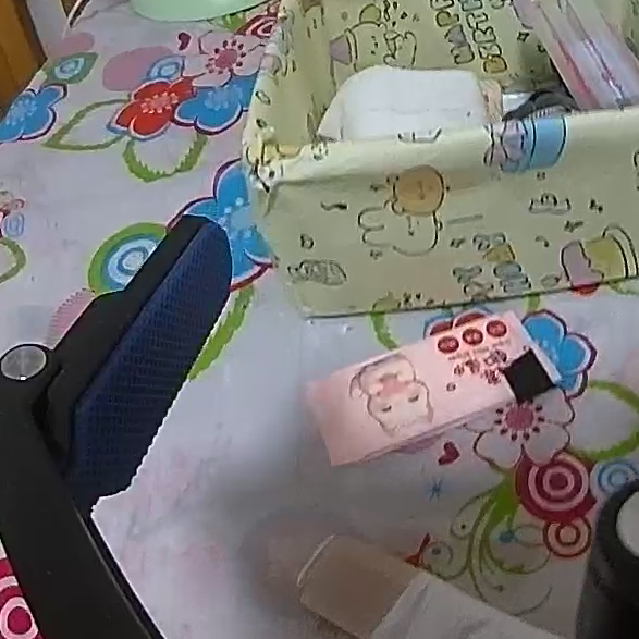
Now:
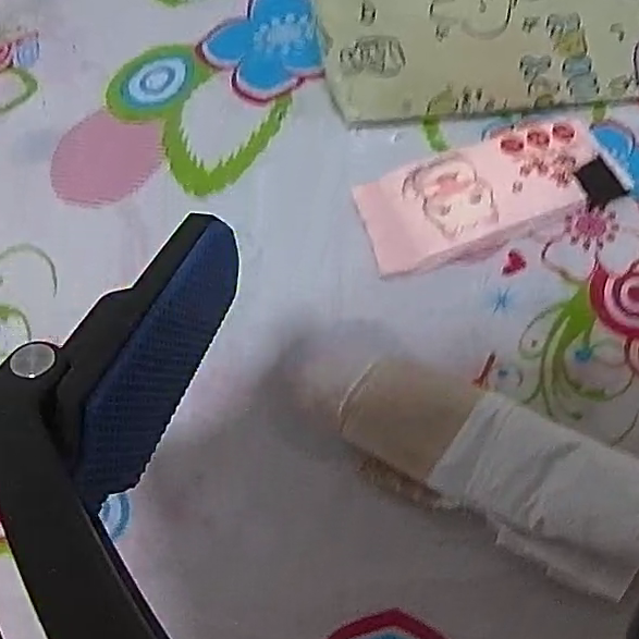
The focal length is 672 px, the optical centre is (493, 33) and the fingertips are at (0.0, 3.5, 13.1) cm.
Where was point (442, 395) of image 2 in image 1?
[381, 573]
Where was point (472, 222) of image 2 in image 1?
[410, 421]
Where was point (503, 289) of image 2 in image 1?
[438, 477]
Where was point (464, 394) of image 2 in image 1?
[401, 571]
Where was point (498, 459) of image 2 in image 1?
[426, 628]
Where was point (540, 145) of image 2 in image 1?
[474, 343]
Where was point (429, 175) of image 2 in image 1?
[373, 374]
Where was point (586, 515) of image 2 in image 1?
out of view
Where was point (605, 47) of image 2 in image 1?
[532, 253]
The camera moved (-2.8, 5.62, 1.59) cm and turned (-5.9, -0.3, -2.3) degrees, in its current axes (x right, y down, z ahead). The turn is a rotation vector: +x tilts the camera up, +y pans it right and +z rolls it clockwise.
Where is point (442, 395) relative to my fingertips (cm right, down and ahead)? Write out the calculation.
Match in image 1: (381, 573)
Lens distortion: too large to triangulate
Depth by eye ≈ 16.2 cm
Right of the camera ≈ -1.4 cm
Down from the camera ≈ 9.8 cm
From the fingertips = (right, down, depth) - fingertips = (-1.4, 9.8, 16.2) - (0.0, 3.5, 13.1) = (-1.4, 6.3, 3.1) cm
Between the fingers? no
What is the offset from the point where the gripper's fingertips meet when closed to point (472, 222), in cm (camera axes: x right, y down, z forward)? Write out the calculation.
Match in image 1: (410, 421)
Lens distortion: too large to triangulate
Depth by eye ≈ 21.3 cm
Right of the camera ≈ -0.7 cm
Down from the camera ≈ 6.2 cm
From the fingertips = (right, down, depth) - fingertips = (-0.7, 6.2, 21.3) - (0.0, 3.5, 13.1) = (-0.7, 2.7, 8.2) cm
Between the fingers? no
